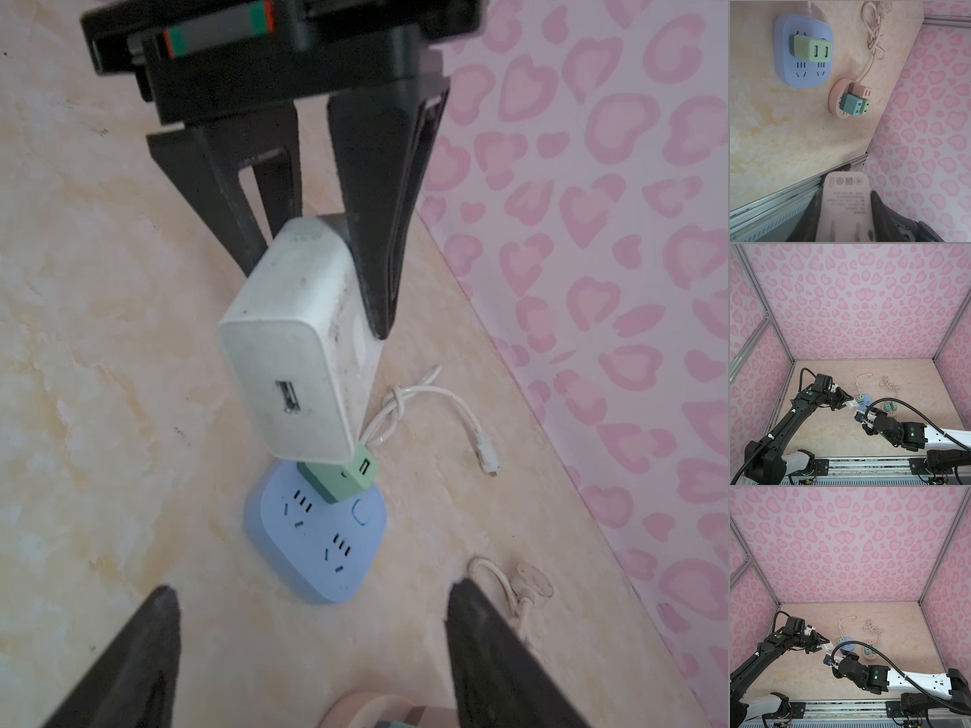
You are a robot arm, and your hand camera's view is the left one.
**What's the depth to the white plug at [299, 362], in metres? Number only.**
0.121

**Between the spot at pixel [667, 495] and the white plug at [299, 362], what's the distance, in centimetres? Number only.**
65.5

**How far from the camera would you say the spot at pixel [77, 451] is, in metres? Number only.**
0.272

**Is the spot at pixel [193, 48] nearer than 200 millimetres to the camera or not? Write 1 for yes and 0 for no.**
1

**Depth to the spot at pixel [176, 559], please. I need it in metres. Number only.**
0.287

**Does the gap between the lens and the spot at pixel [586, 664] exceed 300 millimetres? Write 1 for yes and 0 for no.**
1

